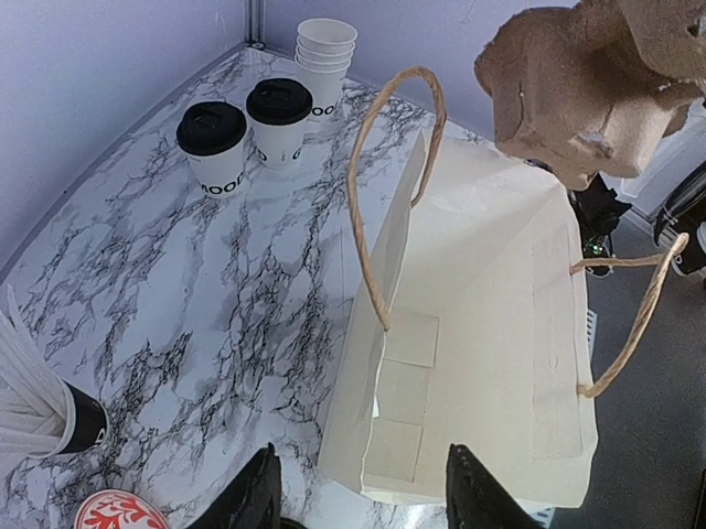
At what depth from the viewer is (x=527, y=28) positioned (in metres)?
0.121

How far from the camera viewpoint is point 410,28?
0.603m

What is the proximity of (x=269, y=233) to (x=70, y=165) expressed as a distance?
1.234 feet

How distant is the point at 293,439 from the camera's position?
1.222ft

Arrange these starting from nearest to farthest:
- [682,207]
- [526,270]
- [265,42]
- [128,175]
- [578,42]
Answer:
1. [578,42]
2. [526,270]
3. [128,175]
4. [682,207]
5. [265,42]

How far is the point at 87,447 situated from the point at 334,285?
35.4cm

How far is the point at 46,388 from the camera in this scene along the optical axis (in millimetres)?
234

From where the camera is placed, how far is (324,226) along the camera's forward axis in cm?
50.2

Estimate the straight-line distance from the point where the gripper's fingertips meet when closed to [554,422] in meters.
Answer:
0.143

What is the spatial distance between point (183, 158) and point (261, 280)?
25.6 centimetres

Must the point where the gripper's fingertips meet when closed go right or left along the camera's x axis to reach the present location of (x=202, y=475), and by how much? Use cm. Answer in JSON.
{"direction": "left", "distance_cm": 17.1}

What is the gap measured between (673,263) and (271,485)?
34.56 inches

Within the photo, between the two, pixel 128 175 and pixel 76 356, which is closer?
pixel 76 356

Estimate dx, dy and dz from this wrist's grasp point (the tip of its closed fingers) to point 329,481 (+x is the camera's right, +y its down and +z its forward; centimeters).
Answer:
(-3.4, 17.1, 26.4)

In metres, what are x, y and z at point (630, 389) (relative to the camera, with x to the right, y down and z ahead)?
(0.429, 0.186, 0.463)

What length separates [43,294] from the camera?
1.266 feet

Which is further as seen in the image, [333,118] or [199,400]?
[333,118]

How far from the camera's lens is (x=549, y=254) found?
0.776ft

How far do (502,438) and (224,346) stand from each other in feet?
1.031

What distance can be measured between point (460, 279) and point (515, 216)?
0.109 metres

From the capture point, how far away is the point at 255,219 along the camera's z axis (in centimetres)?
49.0

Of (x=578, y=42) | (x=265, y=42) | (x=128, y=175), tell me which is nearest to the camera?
(x=578, y=42)

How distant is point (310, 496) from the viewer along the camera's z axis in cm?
34.6

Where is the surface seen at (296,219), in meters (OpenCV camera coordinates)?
(-0.087, -0.071, 0.501)

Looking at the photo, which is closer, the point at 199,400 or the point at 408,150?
the point at 199,400

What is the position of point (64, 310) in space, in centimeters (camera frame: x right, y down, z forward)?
(-39.1, 5.1, 38.5)

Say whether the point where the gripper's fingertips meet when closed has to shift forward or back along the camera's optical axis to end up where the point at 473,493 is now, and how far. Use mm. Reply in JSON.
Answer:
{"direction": "back", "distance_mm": 25}
